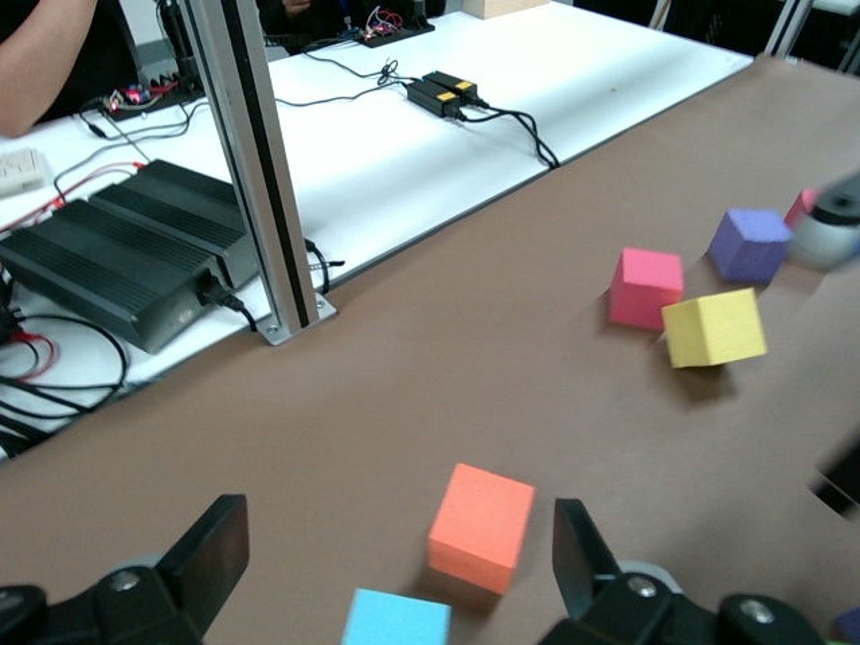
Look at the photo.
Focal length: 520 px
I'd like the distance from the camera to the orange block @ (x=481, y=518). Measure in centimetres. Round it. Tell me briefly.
Its depth is about 37 cm.
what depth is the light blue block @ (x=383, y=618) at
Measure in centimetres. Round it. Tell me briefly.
Its depth is about 32 cm.
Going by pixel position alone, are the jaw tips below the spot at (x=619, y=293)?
Yes.
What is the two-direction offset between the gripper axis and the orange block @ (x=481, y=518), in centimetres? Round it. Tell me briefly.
Shift 4 cm right and 9 cm down.
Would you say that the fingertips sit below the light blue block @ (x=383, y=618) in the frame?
No.
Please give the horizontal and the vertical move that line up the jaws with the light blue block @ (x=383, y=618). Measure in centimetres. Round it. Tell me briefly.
Move the gripper 2 cm left and 13 cm down.
